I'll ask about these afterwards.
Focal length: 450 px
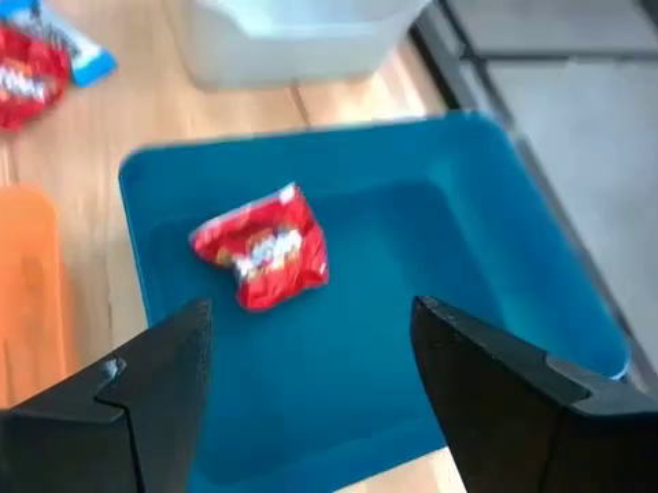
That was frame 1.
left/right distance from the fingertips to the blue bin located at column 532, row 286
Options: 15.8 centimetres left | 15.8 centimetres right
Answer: 15.8 centimetres right
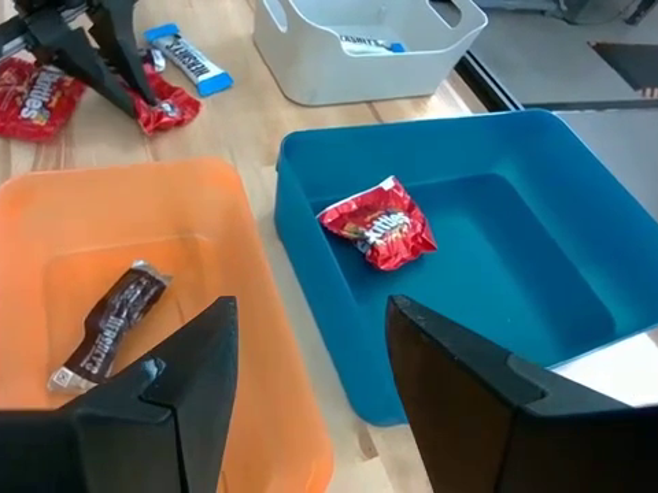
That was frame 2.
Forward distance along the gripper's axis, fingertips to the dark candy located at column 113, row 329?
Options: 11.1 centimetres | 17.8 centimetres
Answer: 11.1 centimetres
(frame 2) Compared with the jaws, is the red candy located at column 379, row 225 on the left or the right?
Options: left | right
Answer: right
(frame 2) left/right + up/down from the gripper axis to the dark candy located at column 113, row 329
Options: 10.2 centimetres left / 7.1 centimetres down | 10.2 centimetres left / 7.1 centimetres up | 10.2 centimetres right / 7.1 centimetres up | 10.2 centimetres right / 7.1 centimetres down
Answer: 10.2 centimetres left / 7.1 centimetres down
